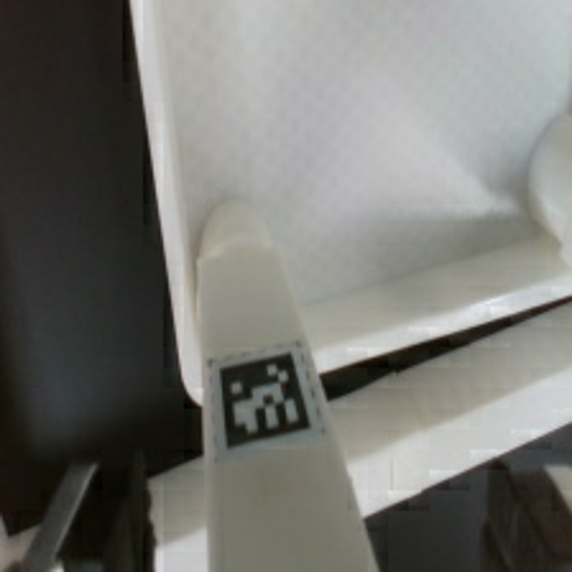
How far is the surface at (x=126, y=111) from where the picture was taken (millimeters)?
165 millimeters, roughly.
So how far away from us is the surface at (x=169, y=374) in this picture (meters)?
Around 0.196 meters.
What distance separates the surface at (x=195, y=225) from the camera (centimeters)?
The camera is 17.8 centimeters from the surface at (x=195, y=225).
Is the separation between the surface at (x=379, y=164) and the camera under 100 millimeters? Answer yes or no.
No
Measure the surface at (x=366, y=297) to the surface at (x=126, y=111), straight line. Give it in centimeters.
My estimate is 11.7 centimeters.
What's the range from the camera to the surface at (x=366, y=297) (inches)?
7.8 inches.
